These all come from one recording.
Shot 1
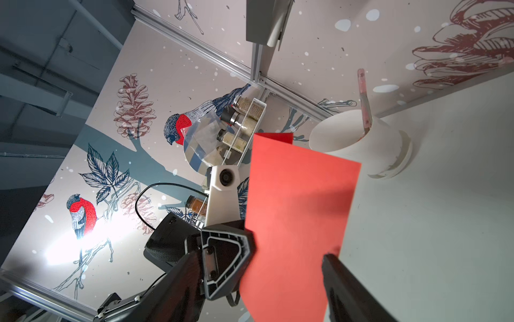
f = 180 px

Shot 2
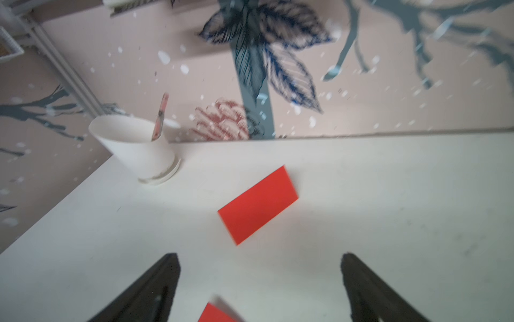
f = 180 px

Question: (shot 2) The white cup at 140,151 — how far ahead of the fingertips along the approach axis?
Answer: Roughly 31.5 cm.

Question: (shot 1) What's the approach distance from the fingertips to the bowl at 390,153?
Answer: Roughly 27.6 cm.

